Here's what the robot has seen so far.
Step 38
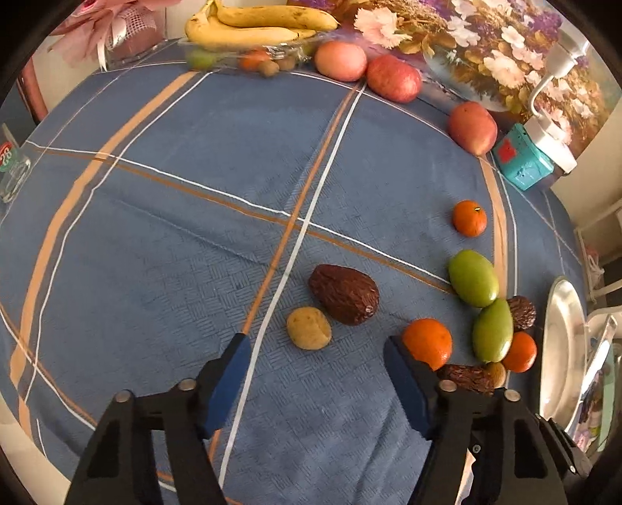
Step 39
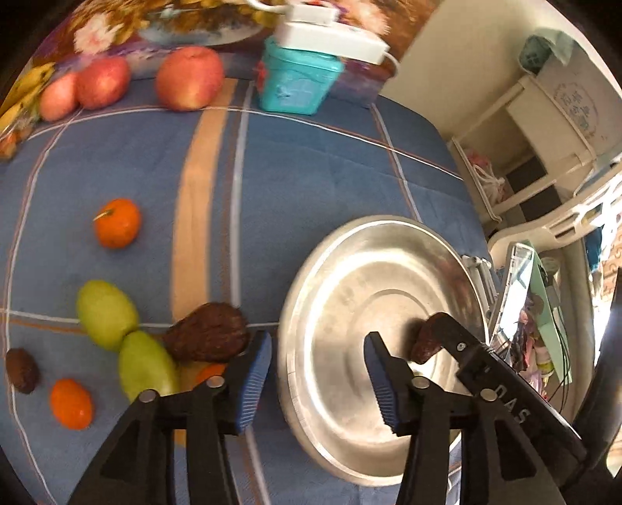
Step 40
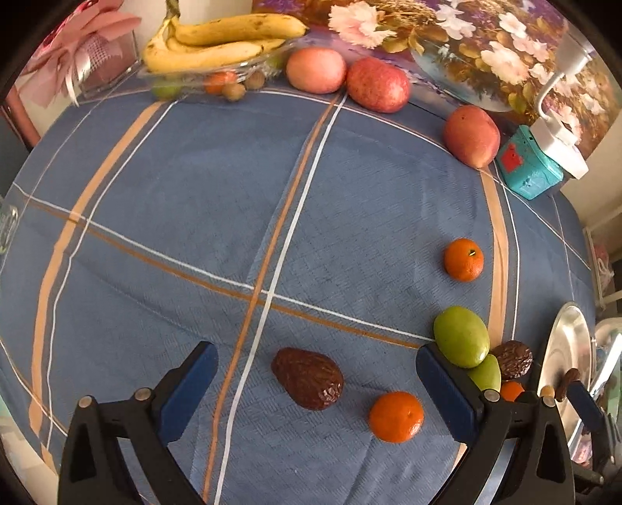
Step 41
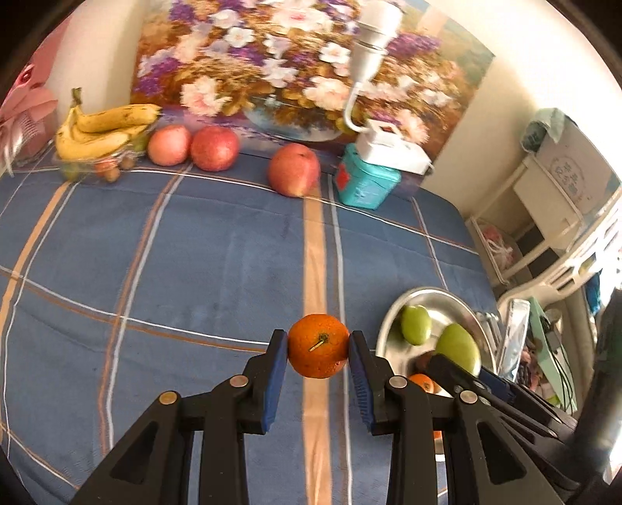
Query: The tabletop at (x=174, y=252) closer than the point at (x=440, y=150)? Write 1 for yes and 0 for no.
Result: 1
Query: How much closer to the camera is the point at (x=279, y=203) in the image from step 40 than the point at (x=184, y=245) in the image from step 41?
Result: 6.9cm
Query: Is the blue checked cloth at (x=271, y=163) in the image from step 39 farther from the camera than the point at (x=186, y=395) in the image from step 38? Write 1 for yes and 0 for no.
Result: 1
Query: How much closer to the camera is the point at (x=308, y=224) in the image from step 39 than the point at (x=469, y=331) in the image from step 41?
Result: 12.0cm
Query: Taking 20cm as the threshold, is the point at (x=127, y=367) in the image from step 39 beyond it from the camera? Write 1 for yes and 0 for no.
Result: 0
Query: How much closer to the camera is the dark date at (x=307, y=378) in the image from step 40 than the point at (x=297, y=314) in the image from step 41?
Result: 13.2cm
